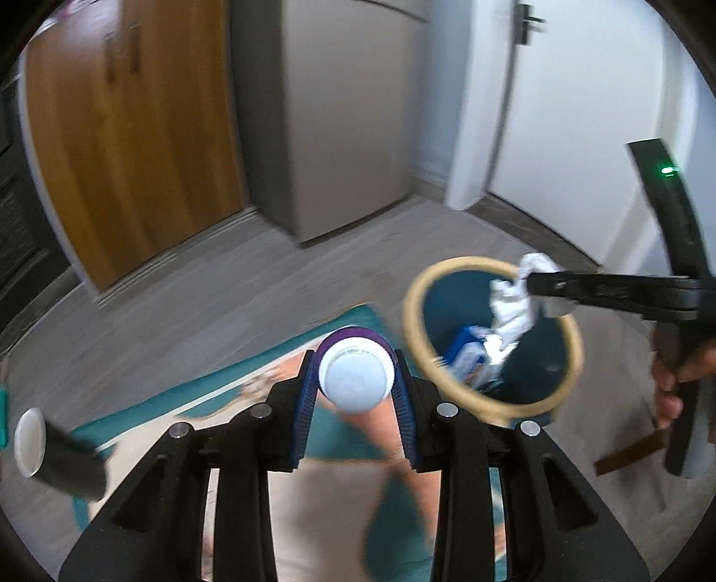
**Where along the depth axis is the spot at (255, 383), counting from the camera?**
0.281 m

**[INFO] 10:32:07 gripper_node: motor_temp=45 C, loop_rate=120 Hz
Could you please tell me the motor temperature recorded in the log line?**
45 C

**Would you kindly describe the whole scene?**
A gripper in the foreground holds a round object with a white face and a purple rim above a patterned cloth or mat. Beyond it, a round container with a tan rim holds some crumpled white material and a blue and white item, while a hand on the right holds a black device with a green light. A brown cabinet, a grey appliance-like unit and a white door stand around the grey floor in the background.

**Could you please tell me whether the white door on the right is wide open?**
No, it looks closed.

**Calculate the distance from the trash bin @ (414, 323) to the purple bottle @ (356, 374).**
0.219 m

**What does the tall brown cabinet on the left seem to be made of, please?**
Wood, or a wood-look material.

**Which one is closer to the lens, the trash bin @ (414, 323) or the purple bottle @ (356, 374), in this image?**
the purple bottle

